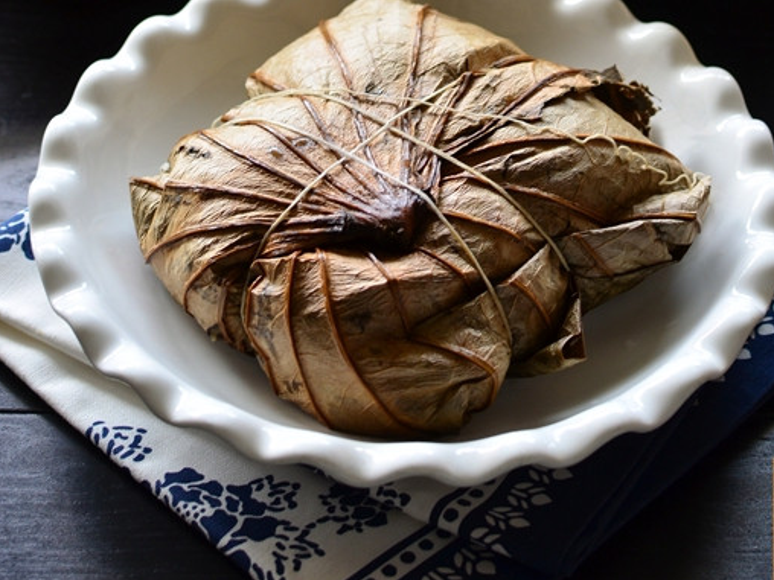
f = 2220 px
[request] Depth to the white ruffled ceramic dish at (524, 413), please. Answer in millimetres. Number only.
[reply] 775
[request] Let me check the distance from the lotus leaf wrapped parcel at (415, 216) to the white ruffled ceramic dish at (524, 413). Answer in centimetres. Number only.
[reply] 8
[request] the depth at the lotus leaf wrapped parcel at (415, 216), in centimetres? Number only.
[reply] 77
